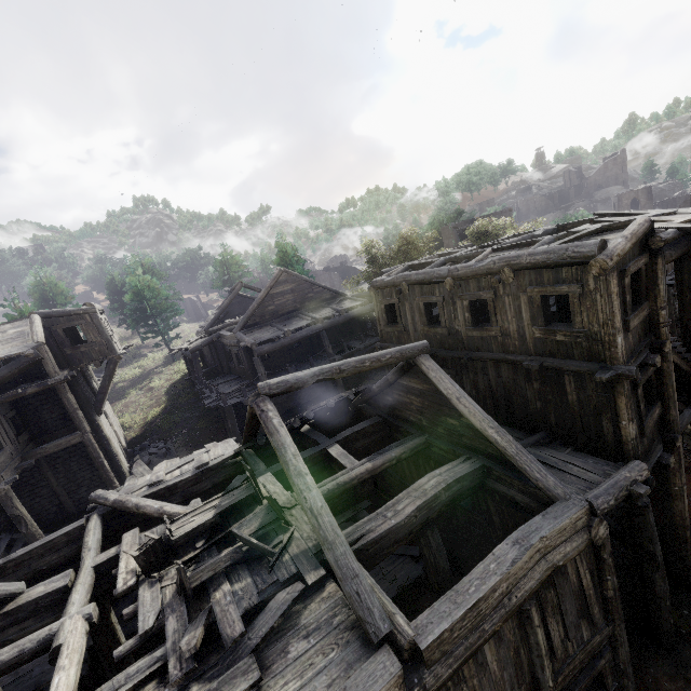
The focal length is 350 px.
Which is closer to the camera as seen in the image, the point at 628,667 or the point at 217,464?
the point at 628,667

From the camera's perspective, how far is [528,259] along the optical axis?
9055mm

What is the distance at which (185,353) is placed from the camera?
25859 millimetres

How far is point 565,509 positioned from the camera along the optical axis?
677 centimetres

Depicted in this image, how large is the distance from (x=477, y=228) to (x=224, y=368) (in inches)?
940

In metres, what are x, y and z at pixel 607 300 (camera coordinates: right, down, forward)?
(5.98, -1.02, 7.89)

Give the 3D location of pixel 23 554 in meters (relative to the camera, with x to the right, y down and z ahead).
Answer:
(-9.04, 5.86, 9.70)

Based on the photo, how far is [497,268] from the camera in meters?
9.88

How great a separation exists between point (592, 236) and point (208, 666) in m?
12.7

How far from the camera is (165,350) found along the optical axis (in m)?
42.5

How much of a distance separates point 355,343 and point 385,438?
1193 cm

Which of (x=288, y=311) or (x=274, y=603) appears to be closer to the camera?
(x=274, y=603)

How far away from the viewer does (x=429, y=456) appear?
1062 centimetres

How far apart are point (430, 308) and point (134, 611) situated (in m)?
11.8

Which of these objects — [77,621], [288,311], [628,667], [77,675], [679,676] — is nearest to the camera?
[77,675]

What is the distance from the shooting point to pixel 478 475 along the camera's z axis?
8586 millimetres

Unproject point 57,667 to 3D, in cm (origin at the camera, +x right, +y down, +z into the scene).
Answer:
(-500, 560, 600)

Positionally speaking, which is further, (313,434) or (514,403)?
(313,434)

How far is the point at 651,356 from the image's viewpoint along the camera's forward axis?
8375mm

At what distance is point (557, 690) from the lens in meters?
6.62

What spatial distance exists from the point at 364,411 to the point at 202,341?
614 inches

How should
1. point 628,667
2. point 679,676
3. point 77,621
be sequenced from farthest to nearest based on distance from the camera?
point 679,676 → point 628,667 → point 77,621

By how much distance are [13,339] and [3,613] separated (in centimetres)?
1213
